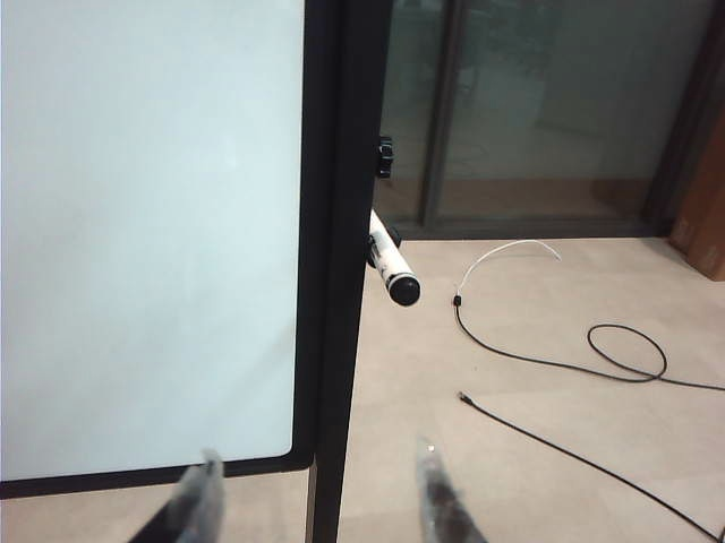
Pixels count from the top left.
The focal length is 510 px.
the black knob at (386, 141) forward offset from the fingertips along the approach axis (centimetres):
20.0
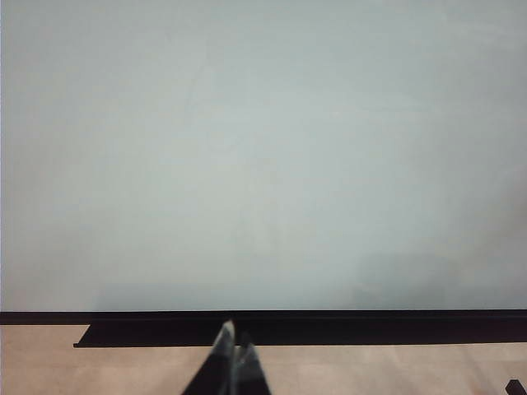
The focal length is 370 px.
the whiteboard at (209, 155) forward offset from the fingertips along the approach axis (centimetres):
38.0
